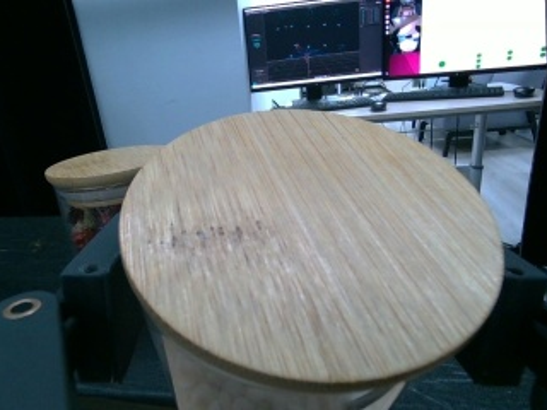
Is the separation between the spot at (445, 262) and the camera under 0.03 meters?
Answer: no
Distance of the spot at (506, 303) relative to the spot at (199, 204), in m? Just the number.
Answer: 0.066
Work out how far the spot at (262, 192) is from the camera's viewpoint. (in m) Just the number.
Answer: 0.082
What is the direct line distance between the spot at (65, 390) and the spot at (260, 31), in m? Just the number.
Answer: 1.750
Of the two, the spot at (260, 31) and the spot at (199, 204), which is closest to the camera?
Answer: spot at (199, 204)
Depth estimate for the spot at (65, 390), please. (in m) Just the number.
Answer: 0.052
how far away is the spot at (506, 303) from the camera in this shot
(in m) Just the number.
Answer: 0.079
